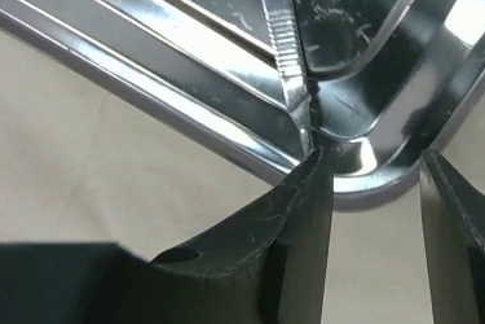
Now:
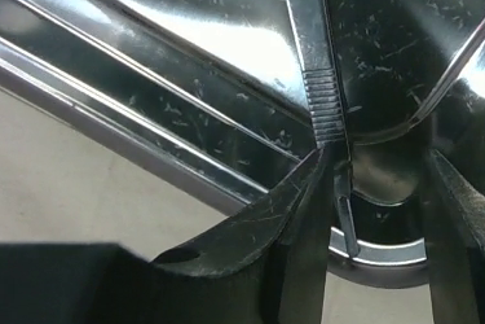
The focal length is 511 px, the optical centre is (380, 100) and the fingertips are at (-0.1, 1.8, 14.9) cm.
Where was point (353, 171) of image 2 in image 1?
[314, 107]
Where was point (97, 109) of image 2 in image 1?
[90, 53]
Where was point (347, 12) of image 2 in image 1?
out of view
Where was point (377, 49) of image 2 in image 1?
out of view
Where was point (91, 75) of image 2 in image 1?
[85, 23]
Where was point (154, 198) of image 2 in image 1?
[140, 136]
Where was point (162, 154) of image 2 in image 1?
[147, 94]
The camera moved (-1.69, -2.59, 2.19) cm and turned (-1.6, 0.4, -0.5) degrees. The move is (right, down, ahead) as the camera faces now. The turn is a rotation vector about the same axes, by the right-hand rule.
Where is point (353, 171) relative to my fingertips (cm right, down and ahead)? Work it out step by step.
Same point in image 1: (314, 107)
Lens distortion: small
With the camera's turn undone = (314, 107) rotated by (1.6, -0.4, 0.5) degrees = (310, 92)
Shift in y = 92 - 171 = -79 px
Pixels from centre = 92 - 100 = -8 px
Depth = (focal length × move down - pixels from centre × move ahead) / shift = (511 × (-2.59) - (-8) × 2.19) / (-79) = (-1323.49 - (-17.52)) / (-79) = -1305.97 / (-79) = 16.5 cm
Right of the camera = (x - centre x) × depth / focal length = (353 - 380) × 16.5 / 511 = -0.9 cm
Down from the camera = (y - centre y) × depth / focal length = (171 - 100) × 16.5 / 511 = 2.3 cm
From the fingertips = (right, down, depth) - fingertips = (-0.9, 2.3, 16.5) - (-0.1, 1.8, 14.9) = (-0.8, 0.5, 1.6) cm
Would closing now pinch that exact spot? maybe
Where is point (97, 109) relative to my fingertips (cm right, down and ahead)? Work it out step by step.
Same point in image 1: (90, 53)
Lens distortion: small
With the camera's turn undone = (90, 53) rotated by (1.6, -0.4, 0.5) degrees = (85, 36)
Shift in y = 36 - 109 = -73 px
Pixels from centre = 36 - 100 = -64 px
Depth = (focal length × move down - pixels from centre × move ahead) / shift = (511 × (-2.59) - (-64) × 2.19) / (-73) = (-1323.49 - (-140.16)) / (-73) = -1183.33 / (-73) = 16.2 cm
Right of the camera = (x - centre x) × depth / focal length = (97 - 380) × 16.2 / 511 = -9.0 cm
Down from the camera = (y - centre y) × depth / focal length = (109 - 100) × 16.2 / 511 = 0.3 cm
From the fingertips = (right, down, depth) - fingertips = (-9.0, 0.3, 16.2) - (-0.1, 1.8, 14.9) = (-8.9, -1.5, 1.3) cm
Would closing now pinch that exact spot? no
